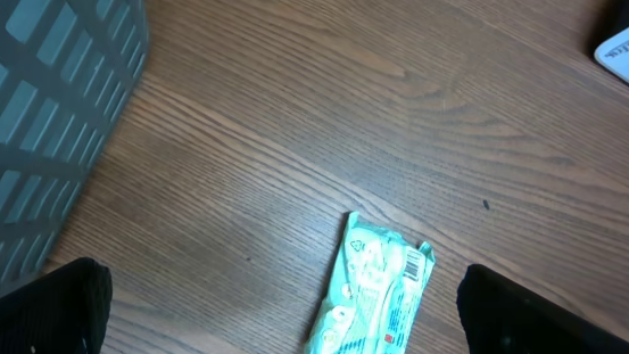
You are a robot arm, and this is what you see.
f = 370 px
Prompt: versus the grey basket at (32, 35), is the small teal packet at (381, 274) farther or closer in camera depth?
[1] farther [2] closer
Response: 1

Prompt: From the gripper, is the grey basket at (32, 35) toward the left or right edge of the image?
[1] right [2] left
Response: 2

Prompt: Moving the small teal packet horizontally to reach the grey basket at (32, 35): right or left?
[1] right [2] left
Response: 2

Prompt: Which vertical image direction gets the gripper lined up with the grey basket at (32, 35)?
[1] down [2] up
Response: 2

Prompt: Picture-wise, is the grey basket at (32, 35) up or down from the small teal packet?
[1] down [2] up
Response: 2

